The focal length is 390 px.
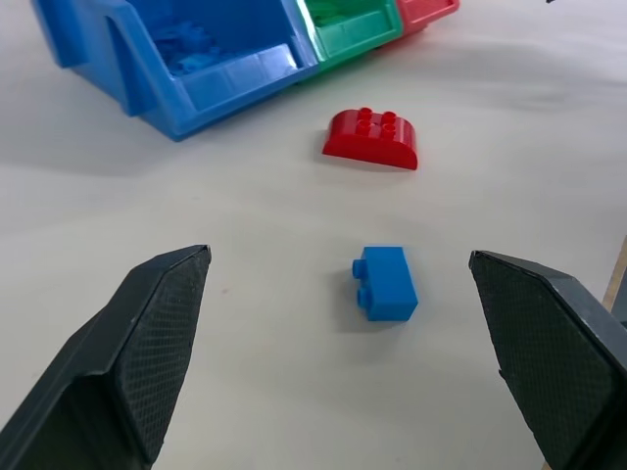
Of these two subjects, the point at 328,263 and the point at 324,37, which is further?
the point at 324,37

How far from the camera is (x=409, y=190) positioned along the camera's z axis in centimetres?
23.6

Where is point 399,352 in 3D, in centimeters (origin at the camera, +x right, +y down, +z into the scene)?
(3.6, 4.9, 15.9)

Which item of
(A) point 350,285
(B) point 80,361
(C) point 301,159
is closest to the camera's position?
(B) point 80,361

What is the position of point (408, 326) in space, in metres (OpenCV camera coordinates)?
(0.042, 0.040, 0.169)

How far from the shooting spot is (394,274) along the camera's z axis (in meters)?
0.172

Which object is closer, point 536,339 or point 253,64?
point 536,339

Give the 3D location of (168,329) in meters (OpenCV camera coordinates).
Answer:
(-0.027, 0.018, 0.072)

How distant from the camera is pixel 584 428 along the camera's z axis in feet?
0.201

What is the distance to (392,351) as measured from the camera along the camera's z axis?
16.0cm

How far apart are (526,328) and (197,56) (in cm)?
25.9

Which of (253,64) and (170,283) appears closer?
(170,283)

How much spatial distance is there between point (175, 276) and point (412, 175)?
197 mm

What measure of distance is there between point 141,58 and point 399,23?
9.31 inches

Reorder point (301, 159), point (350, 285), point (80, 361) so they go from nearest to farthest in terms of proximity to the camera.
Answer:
point (80, 361)
point (350, 285)
point (301, 159)

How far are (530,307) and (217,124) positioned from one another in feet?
0.786

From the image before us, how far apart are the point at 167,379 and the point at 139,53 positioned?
19.4 cm

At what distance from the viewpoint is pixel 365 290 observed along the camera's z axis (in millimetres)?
172

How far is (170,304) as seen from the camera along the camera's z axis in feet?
0.243

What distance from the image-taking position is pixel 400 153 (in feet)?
0.804

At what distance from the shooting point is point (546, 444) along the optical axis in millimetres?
69

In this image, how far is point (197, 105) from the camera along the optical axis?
0.722 feet
